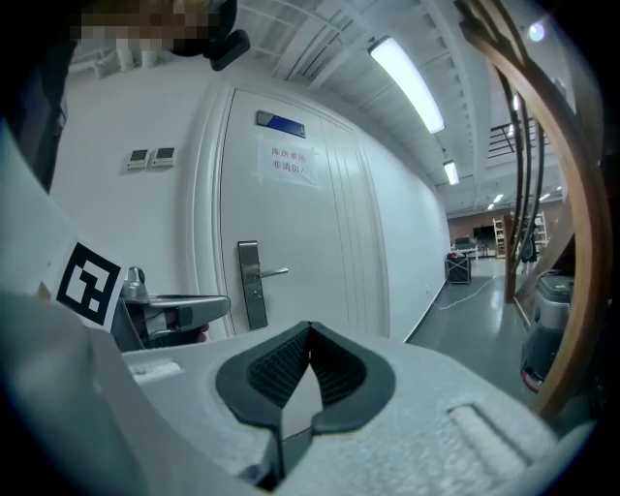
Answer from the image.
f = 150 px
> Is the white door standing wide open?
No, the door is closed.
> Okay, the point at x=197, y=148 versus the point at x=417, y=293: which one's closer to the camera?
The point at x=197, y=148.
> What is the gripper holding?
Nothing.
> Depth estimate for the point at x=250, y=181, please.
Approximately 52.5cm.
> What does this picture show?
A wide-angle view past a gripper with black fingers shows a closed white door with a silver handle, beside a white wall and a long indoor space with ceiling lights.
> does the point located at x=251, y=284 exceed 20cm in distance from the camera
(yes/no)
Yes.
